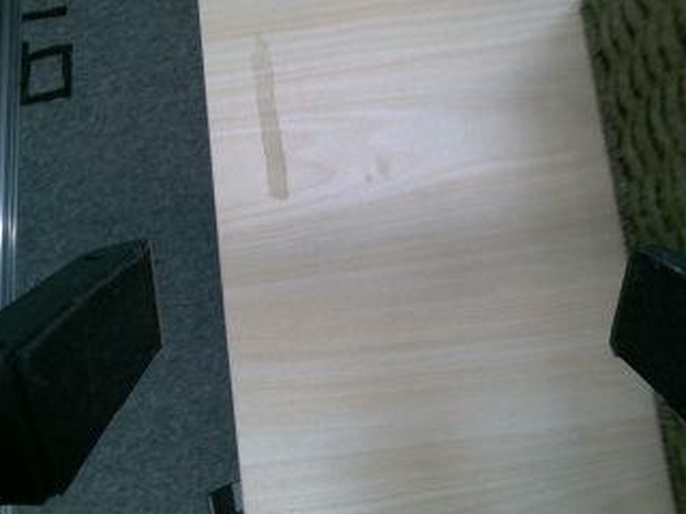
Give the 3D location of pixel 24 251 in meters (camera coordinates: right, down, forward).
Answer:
(-0.637, -0.011, 0.940)

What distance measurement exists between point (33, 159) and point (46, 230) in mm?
156

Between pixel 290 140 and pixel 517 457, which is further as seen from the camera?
pixel 290 140

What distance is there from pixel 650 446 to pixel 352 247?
6.18 inches

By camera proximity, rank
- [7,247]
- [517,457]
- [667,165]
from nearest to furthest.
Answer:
[667,165] < [517,457] < [7,247]

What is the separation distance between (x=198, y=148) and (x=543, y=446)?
2.881 ft

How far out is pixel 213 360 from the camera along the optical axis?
0.88 m

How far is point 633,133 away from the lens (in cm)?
19.5

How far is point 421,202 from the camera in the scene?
22.2 cm

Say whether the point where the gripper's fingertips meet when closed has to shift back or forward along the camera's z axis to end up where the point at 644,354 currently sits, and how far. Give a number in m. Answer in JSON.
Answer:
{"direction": "back", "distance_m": 0.024}

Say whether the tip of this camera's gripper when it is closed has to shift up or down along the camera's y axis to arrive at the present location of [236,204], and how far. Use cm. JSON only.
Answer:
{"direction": "up", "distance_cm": 2.8}

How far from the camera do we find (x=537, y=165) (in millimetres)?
219

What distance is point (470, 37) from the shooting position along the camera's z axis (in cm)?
23.2

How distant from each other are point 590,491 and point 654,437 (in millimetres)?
36

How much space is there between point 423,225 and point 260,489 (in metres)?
0.14

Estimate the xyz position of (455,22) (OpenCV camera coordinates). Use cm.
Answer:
(5.7, -11.9, 23.4)

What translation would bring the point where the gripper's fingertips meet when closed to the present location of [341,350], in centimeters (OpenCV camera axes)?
(-1.3, 4.1, 10.4)

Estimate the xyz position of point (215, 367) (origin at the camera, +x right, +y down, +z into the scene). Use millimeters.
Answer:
(-238, 207, 877)

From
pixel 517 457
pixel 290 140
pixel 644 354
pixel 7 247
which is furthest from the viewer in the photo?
pixel 7 247

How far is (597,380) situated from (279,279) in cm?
15.1

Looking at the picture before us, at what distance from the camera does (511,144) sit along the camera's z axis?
0.728ft

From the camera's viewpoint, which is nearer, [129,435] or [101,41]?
[129,435]

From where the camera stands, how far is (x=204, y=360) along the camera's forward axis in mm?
879

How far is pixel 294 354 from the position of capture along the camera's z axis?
21.7 centimetres

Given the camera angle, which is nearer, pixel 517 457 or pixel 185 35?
pixel 517 457

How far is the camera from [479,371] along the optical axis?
0.21 metres

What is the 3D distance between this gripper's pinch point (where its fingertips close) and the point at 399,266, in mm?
108
